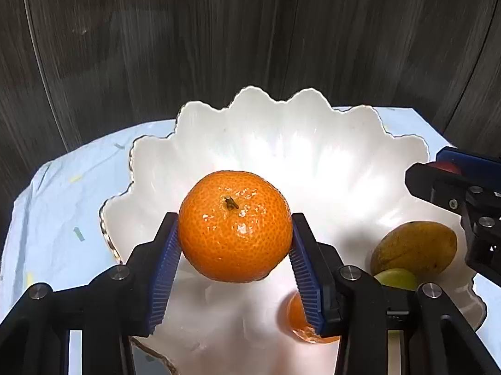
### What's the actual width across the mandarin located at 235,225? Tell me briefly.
The width across the mandarin located at 235,225 works out to 4.2 centimetres.

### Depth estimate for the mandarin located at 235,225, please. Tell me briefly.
Along the camera's viewing axis, the mandarin located at 235,225 is 9.2 centimetres out.

